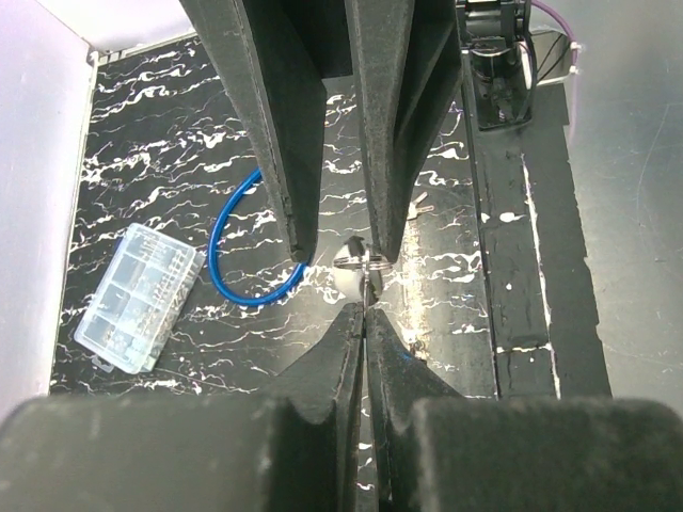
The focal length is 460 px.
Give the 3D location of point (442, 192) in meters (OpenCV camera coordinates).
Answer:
(0.137, -0.086, 0.618)

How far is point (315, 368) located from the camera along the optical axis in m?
0.093

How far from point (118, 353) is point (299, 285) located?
0.291 metres

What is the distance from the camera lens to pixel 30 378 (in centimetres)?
77.2

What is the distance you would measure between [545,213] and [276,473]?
23.14 inches

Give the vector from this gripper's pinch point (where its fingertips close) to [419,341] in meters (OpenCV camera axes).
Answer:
(0.092, 0.089, 0.426)

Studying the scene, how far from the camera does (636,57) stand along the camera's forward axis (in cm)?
57.4

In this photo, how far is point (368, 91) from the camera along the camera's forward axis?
0.405ft

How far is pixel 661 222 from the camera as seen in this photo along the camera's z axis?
0.511 m

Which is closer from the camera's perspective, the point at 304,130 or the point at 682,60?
the point at 304,130

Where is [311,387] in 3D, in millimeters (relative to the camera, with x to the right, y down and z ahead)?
(-5, 23, 82)

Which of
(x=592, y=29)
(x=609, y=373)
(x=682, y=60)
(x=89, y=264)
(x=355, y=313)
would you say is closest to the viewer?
(x=355, y=313)

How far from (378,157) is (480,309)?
470mm

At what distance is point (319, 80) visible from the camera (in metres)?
0.182

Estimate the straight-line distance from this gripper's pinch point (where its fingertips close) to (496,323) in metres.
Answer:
0.443

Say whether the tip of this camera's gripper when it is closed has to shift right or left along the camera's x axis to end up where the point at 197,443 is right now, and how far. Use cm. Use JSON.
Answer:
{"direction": "left", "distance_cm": 1.7}

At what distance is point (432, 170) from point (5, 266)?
687 mm

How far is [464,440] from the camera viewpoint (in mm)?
31

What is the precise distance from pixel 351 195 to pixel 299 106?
1.673ft

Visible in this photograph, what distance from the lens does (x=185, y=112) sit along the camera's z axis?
0.835 m

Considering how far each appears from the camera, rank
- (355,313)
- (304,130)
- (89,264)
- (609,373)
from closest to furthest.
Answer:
(355,313), (304,130), (609,373), (89,264)

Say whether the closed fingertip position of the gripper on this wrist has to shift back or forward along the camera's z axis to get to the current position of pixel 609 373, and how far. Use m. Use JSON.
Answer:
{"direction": "forward", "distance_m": 0.339}

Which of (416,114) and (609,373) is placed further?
(609,373)

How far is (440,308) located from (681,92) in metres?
0.402

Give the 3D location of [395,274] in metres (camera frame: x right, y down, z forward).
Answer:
(0.073, 0.025, 0.611)

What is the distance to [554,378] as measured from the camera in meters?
0.509

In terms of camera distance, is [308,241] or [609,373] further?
[609,373]
